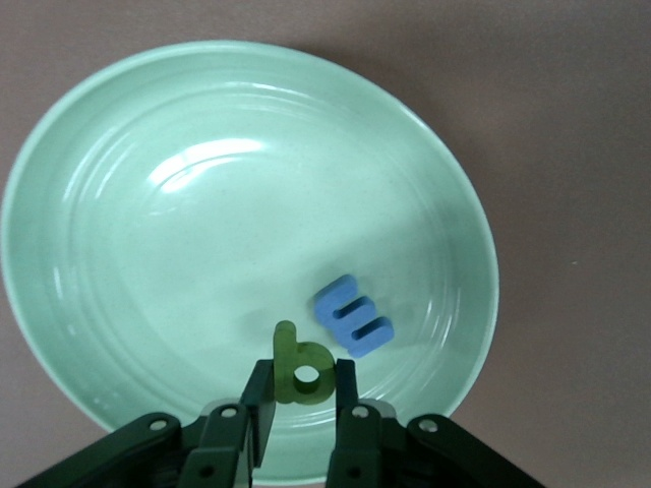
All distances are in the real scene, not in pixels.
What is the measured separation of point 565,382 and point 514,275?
0.068 metres

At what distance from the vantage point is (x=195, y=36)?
0.477 ft

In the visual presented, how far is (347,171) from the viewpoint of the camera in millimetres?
157

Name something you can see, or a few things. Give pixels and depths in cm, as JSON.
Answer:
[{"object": "green plate", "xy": [153, 254], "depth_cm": 17.7}]

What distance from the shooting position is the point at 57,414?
0.738ft

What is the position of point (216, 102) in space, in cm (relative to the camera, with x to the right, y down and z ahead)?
(-4.2, -5.5, 14.7)

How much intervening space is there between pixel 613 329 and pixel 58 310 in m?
0.255

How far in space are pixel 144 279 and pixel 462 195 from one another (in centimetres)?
14.3

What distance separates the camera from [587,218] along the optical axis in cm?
16.2

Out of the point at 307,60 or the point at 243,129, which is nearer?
the point at 307,60

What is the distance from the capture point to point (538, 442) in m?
0.209

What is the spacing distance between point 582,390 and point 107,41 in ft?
0.860

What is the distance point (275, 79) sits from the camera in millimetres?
135

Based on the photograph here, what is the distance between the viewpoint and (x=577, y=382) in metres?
0.193

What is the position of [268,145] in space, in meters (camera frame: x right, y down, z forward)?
(-0.024, -0.040, 0.155)

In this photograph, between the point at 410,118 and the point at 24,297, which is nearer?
the point at 410,118

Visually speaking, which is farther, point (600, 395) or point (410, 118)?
point (600, 395)

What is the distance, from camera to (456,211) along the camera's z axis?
14.4 centimetres
